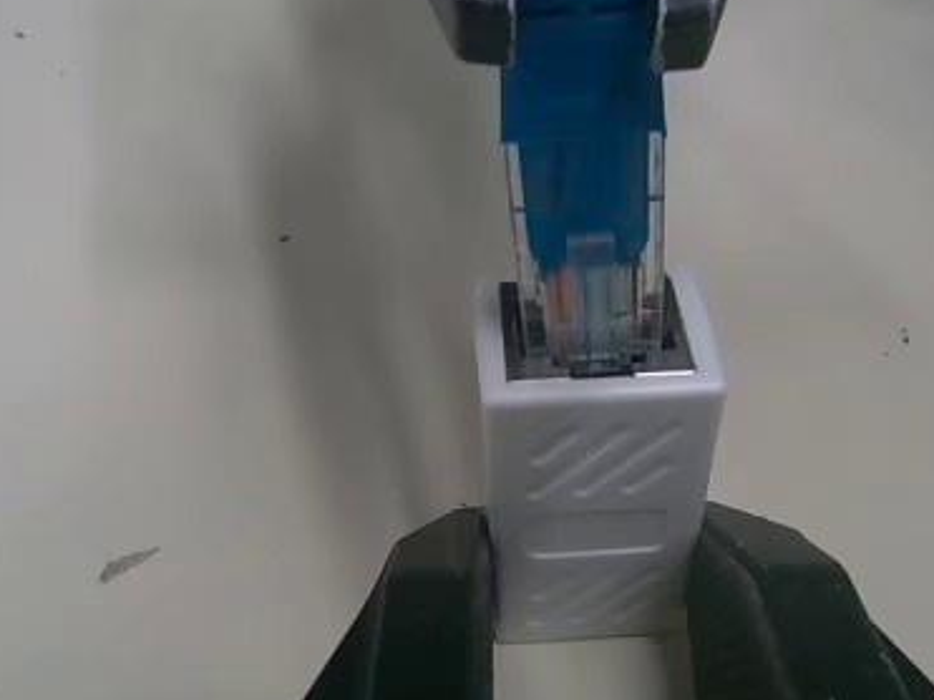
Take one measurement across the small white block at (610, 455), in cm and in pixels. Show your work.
Actual size ≈ 2.0 cm
Edge pixels: (486, 464), (712, 449)
Size in the image = √((712 - 486)² + (464 - 449)²) = 226 px
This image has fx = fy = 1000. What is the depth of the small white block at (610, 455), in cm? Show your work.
Distance = focal length · actual size / size in the image = 1000 · 2.0 / 226 = 8.8 cm
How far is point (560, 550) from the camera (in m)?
0.093
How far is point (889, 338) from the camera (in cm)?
13.9
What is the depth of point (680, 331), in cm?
8.7
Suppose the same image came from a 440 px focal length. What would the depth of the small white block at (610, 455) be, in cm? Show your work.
Distance = focal length · actual size / size in the image = 440 · 2.0 / 226 = 3.9 cm
